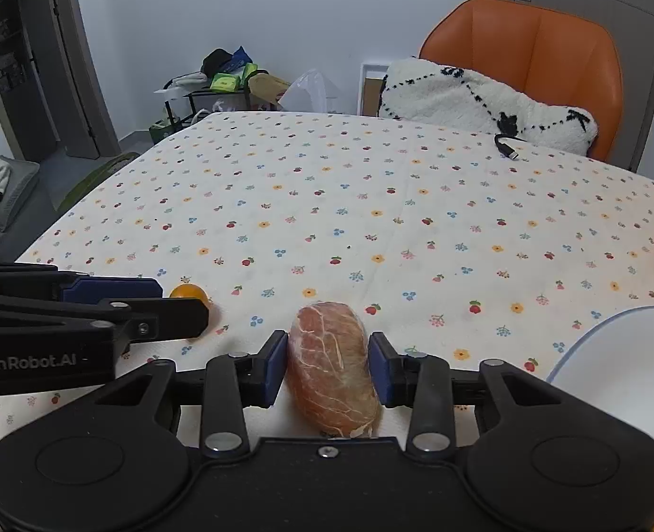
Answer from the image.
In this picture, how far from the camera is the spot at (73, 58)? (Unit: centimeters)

174

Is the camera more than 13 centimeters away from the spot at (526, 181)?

Yes.

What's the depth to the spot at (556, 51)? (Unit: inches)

21

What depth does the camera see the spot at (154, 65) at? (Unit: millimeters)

1854

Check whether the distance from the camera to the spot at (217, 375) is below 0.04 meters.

No.

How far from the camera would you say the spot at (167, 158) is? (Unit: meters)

0.36

